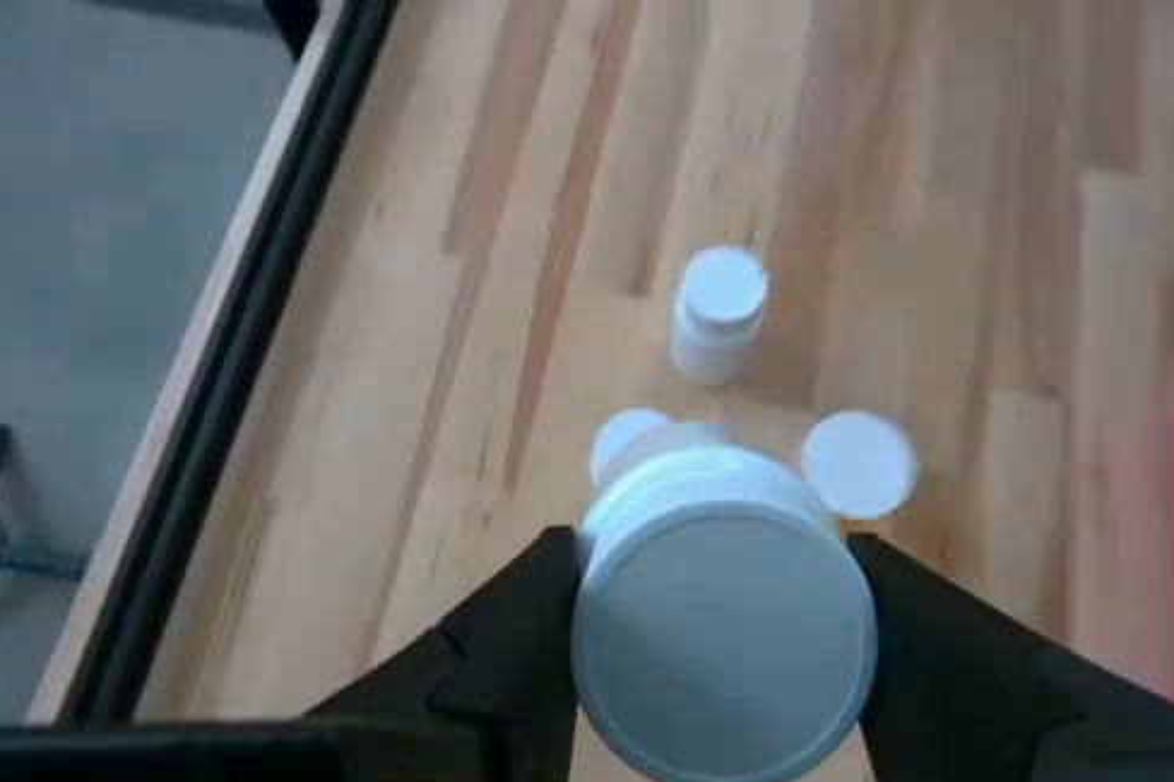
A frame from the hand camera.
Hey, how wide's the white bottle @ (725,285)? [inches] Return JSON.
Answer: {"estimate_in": 1.5}
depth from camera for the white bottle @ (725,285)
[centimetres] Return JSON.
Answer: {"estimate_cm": 33.0}
